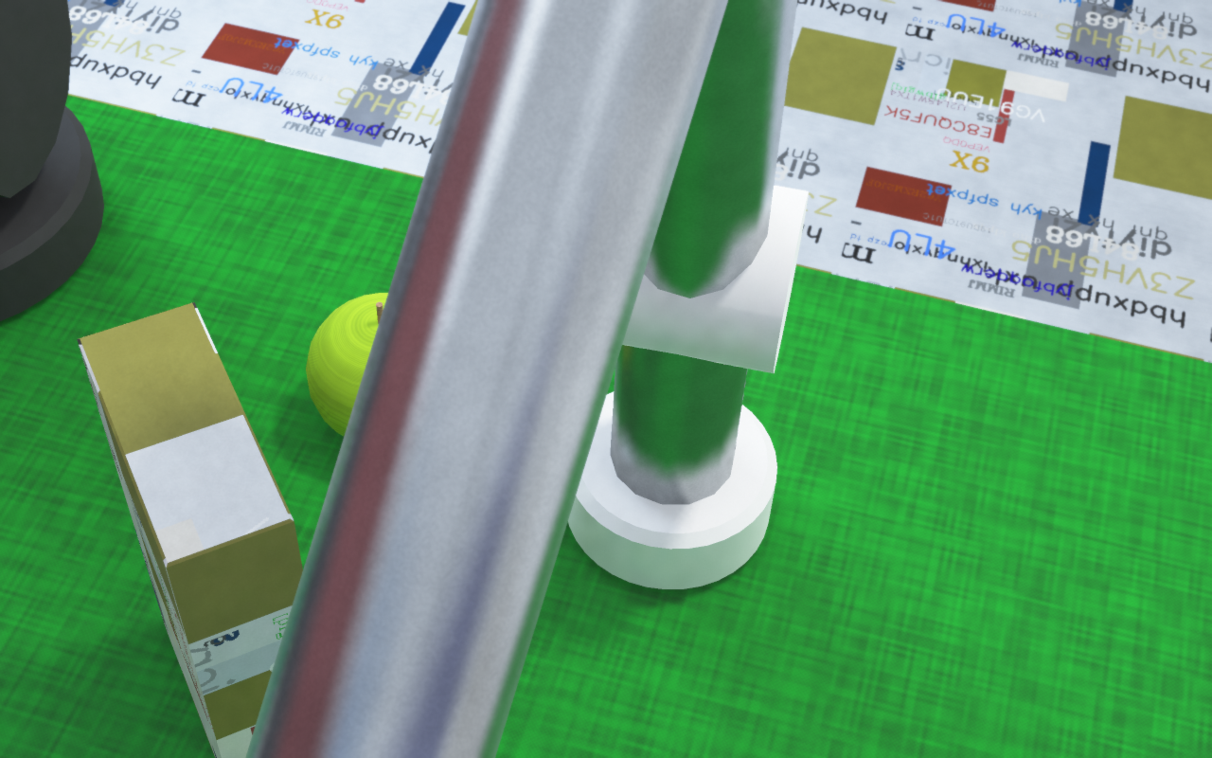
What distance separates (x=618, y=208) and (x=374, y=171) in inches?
19.14

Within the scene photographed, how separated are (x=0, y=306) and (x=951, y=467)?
394 mm

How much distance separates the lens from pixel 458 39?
5.979 ft

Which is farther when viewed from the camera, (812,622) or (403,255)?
(812,622)

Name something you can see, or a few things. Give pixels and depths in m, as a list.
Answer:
- box (199, 512): 0.470 m

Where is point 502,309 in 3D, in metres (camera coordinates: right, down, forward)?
(-0.019, -0.013, 0.312)

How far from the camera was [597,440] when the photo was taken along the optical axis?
649mm

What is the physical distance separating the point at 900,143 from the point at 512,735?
4.055 ft

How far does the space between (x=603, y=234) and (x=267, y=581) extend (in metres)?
0.210

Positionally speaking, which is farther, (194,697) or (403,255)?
(194,697)

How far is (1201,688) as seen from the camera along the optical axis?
63.0 centimetres

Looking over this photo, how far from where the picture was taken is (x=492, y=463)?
1.029ft

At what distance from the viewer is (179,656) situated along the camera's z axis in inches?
23.33

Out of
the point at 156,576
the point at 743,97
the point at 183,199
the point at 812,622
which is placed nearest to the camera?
the point at 743,97

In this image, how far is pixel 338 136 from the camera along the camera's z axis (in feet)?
5.643

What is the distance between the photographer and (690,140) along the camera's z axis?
462 millimetres

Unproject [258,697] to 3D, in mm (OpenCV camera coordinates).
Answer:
(-106, 97, 526)

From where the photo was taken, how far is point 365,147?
1.712 metres
